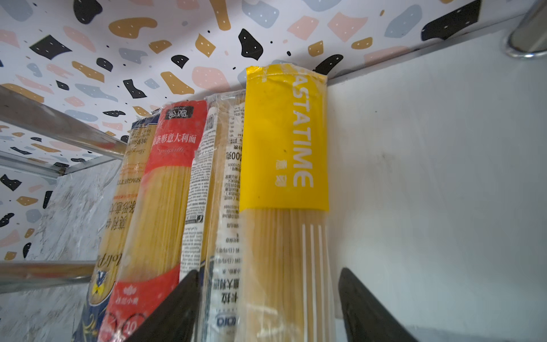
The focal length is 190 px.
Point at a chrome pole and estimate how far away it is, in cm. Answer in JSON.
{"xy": [75, 271], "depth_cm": 22.7}
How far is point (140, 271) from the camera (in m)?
0.18
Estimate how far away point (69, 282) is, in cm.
22.4
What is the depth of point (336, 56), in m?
0.28
